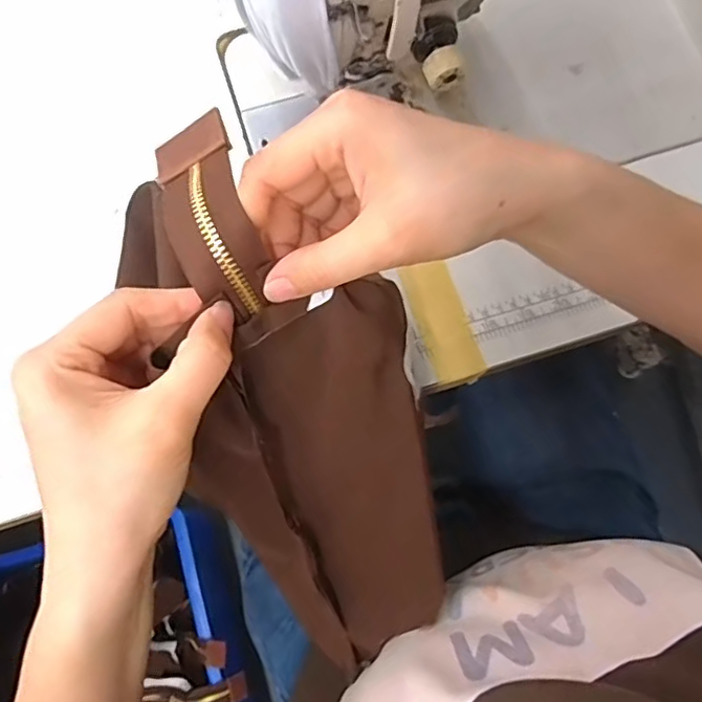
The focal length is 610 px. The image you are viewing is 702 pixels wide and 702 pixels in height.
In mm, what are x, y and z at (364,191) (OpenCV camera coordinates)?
(5, -59, 224)

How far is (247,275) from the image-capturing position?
23.9 cm

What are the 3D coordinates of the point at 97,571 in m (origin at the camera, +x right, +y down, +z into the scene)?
(-0.086, 0.075, 0.208)

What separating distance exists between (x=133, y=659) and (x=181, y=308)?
15.2cm

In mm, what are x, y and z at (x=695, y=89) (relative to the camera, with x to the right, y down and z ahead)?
(245, -186, 435)

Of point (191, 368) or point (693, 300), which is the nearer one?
point (191, 368)

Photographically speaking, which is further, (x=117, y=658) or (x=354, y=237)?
(x=117, y=658)

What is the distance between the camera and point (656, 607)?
256 mm

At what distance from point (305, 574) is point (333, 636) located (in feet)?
0.12

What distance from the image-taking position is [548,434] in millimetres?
560

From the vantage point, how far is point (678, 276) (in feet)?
0.90

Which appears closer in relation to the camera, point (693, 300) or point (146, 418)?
point (146, 418)

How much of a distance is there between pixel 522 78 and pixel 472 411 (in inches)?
12.07

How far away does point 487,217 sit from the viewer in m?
0.22

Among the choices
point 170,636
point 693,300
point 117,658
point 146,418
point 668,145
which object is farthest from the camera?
point 170,636

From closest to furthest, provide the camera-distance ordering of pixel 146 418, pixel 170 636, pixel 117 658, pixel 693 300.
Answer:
1. pixel 146 418
2. pixel 117 658
3. pixel 693 300
4. pixel 170 636

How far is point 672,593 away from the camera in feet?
0.85

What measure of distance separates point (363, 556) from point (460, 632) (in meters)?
0.06

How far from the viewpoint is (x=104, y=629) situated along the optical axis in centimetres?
22.1

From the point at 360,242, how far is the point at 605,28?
341 mm

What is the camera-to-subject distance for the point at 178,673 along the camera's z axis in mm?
900

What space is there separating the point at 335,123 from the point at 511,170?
6.5 centimetres

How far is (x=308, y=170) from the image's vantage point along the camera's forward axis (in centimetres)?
22.4
